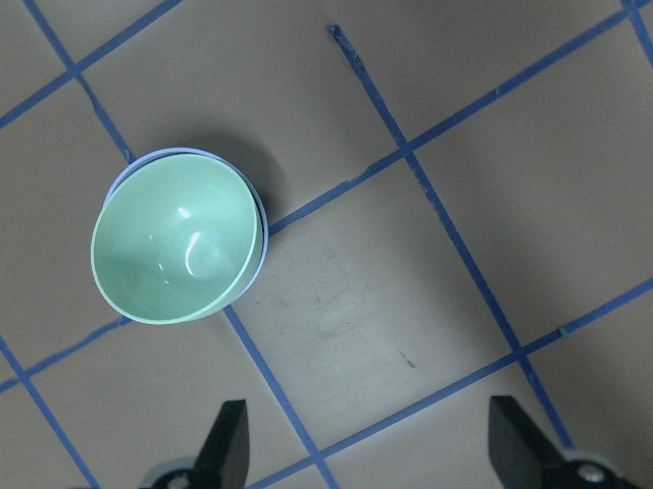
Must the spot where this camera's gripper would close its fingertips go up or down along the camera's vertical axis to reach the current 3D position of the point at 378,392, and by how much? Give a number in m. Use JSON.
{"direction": "down", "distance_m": 0.098}

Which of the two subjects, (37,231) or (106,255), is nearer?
(106,255)

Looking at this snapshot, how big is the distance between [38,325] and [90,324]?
2.30 inches

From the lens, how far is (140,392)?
515mm

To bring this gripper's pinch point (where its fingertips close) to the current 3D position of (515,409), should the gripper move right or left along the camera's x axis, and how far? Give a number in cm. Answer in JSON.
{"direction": "right", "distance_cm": 4.2}

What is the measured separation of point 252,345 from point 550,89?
391 mm

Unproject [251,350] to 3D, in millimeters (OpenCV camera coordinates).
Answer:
(-82, 111, 502)

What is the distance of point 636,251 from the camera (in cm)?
46.6

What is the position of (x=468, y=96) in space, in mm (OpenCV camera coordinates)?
(134, -144, 454)

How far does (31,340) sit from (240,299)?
0.237 metres

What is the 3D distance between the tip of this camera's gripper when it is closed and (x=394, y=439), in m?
0.382

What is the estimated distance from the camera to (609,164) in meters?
0.456

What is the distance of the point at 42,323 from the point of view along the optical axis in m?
0.510

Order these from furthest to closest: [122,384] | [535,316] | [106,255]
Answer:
[122,384] > [535,316] > [106,255]

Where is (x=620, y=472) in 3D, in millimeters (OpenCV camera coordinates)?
(309, 240, 498)

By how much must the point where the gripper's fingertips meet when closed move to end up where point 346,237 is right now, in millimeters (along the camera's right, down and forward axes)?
(5, -66, 319)

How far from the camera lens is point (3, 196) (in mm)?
493

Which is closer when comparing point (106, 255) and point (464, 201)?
point (106, 255)

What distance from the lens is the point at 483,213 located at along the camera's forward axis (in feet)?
1.538

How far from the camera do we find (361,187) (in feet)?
1.548

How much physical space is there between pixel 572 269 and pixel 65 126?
20.89 inches

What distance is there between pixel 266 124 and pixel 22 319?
33.8 cm

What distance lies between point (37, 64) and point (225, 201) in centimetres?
23.9

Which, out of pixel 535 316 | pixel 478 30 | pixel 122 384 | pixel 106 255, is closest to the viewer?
pixel 106 255

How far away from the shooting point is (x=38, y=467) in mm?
534

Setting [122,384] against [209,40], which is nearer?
[209,40]

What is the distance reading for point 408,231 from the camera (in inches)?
18.72
